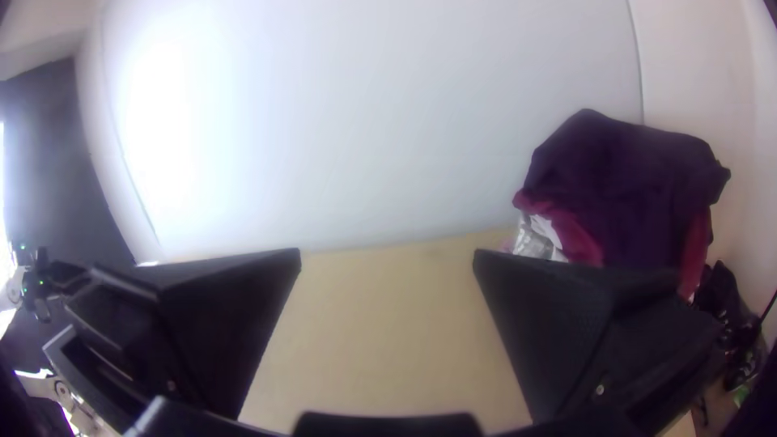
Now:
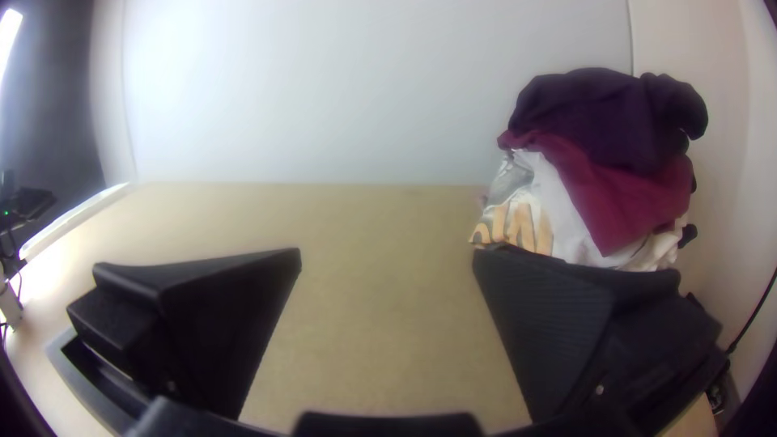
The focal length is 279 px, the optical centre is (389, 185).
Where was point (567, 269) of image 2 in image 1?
on the gripper
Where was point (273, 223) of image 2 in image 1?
[310, 312]
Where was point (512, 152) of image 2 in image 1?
[529, 217]
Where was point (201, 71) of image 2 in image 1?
[198, 146]
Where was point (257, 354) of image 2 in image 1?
on the gripper
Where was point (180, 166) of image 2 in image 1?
[201, 236]
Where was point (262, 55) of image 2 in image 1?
[255, 125]
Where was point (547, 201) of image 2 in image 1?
hidden
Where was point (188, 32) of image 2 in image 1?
[174, 107]
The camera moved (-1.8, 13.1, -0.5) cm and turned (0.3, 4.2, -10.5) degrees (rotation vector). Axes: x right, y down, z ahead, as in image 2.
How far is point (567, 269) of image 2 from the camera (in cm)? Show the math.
Match in image 1: it moves with the camera, so can't triangulate
Estimated depth ≈ 5.8 cm
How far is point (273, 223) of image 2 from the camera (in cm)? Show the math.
Match in image 1: (310, 312)
Lens distortion: too large to triangulate
Estimated depth ≈ 43.4 cm
